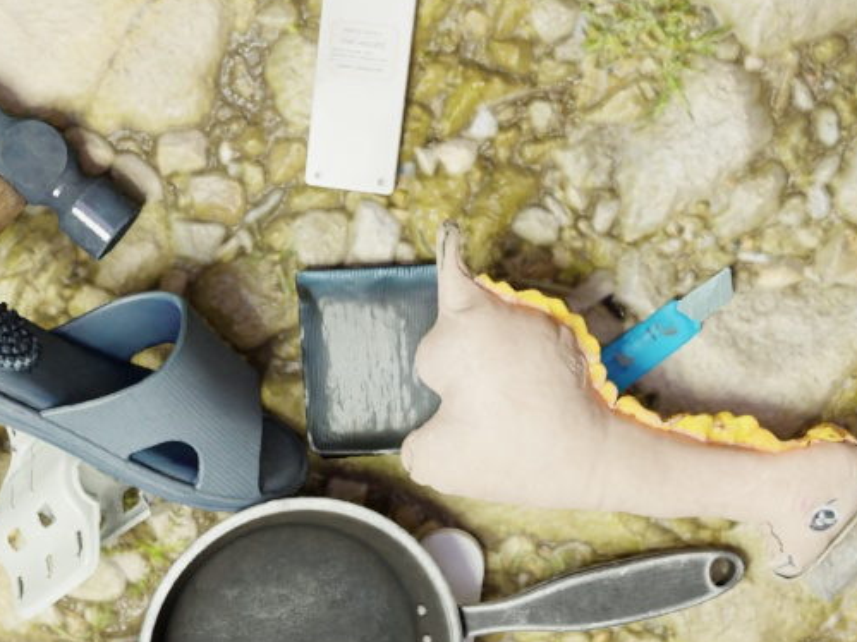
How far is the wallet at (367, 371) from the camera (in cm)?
90.9
